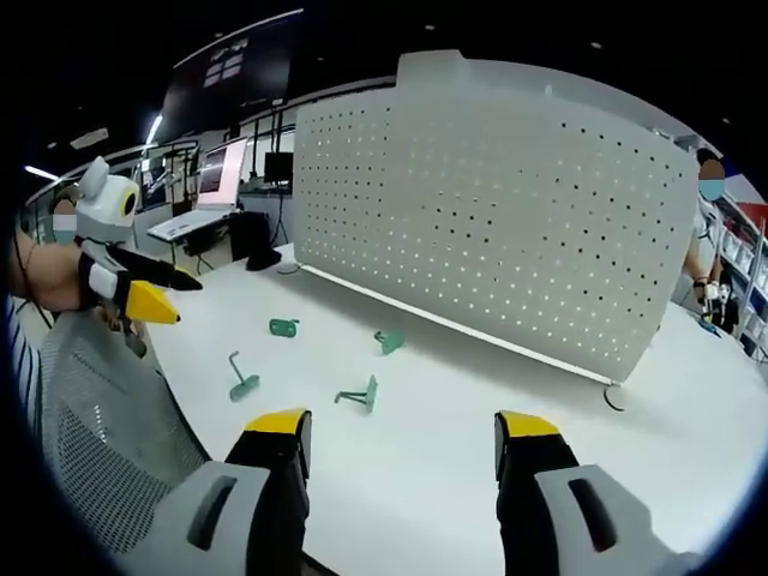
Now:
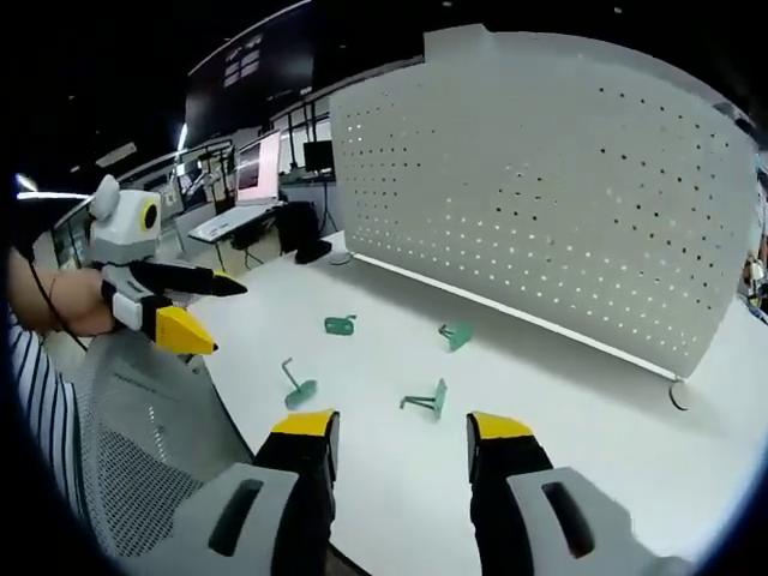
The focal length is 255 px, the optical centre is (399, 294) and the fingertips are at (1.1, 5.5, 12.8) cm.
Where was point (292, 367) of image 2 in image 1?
[238, 361]
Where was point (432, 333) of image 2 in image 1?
[367, 338]
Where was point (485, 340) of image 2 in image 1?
[416, 346]
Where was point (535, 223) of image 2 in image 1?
[486, 245]
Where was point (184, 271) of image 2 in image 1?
[148, 262]
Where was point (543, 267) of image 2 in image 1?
[489, 285]
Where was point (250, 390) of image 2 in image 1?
[197, 382]
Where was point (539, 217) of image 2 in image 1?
[490, 240]
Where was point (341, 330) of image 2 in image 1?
[285, 332]
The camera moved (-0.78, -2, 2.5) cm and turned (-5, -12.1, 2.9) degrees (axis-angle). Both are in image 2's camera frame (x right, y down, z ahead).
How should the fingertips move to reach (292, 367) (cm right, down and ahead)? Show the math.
Match in image 1: (238, 361)
Lens distortion: too large to triangulate
Depth by eye ≈ 29.5 cm
Right of the camera ≈ -13.6 cm
Down from the camera ≈ 9.3 cm
Offset = (right, down, depth) − fingertips = (-13.6, 9.3, 29.5) − (1.1, 5.5, 12.8) = (-14.7, 3.8, 16.7) cm
Between the fingers? no
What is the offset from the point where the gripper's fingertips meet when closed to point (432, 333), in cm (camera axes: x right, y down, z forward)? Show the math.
Match in image 1: (367, 338)
Lens distortion: too large to triangulate
Depth by eye ≈ 34.0 cm
Right of the camera = (x − centre x) × depth / focal length = (432 − 399) × 34.0 / 255 = 4.4 cm
Down from the camera = (y − centre y) × depth / focal length = (333 − 294) × 34.0 / 255 = 5.2 cm
Offset = (right, down, depth) − fingertips = (4.4, 5.2, 34.0) − (1.1, 5.5, 12.8) = (3.3, -0.3, 21.2) cm
Between the fingers? no
